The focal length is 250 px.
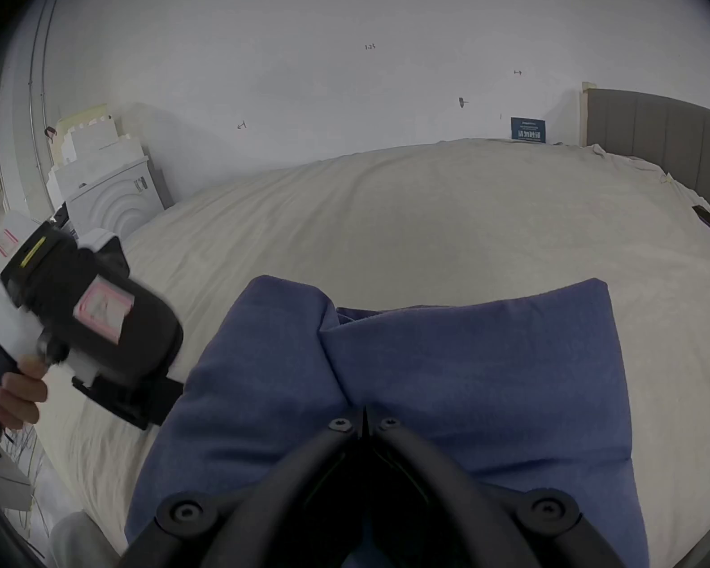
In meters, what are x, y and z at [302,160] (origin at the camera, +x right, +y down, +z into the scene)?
(-0.242, -0.563, 1.072)

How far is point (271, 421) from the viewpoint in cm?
9.3

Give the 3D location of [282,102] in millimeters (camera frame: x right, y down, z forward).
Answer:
(-328, -800, 916)

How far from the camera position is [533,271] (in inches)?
7.06

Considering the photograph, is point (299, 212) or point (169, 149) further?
point (169, 149)

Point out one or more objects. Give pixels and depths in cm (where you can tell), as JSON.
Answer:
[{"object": "shirt", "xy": [476, 371], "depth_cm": 9.7}, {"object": "grey headboard", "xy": [686, 137]}]

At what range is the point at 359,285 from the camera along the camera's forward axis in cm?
20.9

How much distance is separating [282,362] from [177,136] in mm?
1559

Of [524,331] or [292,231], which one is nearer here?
[524,331]

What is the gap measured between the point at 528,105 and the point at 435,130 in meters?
0.450

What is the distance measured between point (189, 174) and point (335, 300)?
1.465 m

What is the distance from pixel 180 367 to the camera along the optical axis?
172 mm

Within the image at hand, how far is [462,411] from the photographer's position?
0.092 metres

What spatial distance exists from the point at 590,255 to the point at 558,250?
0.037 metres

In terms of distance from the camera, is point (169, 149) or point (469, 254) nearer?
point (469, 254)

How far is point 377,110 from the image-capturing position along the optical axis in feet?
2.958

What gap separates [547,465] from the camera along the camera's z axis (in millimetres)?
72

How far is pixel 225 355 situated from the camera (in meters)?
0.107
